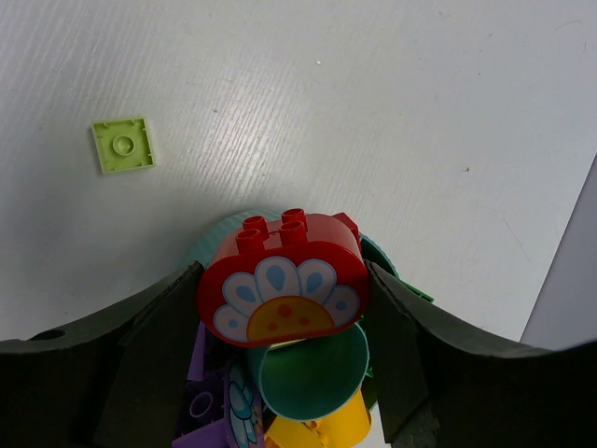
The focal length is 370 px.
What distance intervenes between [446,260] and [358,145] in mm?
151

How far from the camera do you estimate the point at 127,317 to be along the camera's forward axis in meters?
0.087

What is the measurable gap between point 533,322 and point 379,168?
0.901 ft

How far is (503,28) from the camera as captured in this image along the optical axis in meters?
0.340

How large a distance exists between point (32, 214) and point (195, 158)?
0.110 m

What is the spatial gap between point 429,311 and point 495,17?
0.358 metres

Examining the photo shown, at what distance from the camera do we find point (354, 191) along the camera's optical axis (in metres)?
0.313

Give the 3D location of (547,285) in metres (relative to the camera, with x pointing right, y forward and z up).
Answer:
(0.287, 0.417, -0.064)

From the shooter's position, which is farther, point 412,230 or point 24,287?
point 412,230

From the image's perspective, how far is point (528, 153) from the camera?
1.237 feet

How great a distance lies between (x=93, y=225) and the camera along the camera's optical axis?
0.247 meters

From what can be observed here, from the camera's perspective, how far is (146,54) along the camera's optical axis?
242mm

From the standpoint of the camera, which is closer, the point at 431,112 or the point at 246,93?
the point at 246,93

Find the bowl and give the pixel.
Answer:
(216,239)

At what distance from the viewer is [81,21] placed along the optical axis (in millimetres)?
226

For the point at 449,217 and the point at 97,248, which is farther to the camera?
the point at 449,217

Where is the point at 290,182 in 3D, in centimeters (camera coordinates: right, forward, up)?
(-0.7, 29.1, 3.7)

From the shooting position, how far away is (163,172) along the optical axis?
0.257 meters
